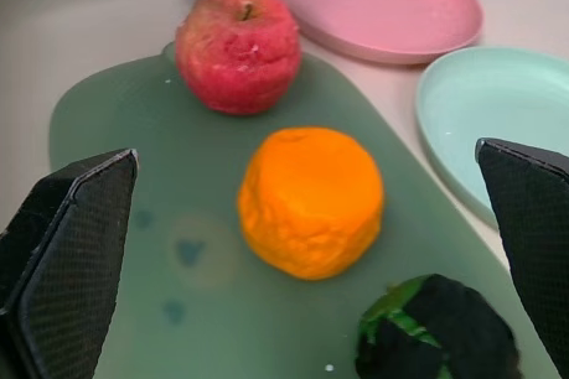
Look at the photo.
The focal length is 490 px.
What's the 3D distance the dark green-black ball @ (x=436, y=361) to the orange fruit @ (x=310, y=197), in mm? 78 mm
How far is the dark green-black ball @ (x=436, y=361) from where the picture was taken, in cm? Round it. 17 cm
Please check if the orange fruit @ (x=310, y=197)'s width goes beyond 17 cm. No
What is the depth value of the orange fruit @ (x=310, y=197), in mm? 213 mm
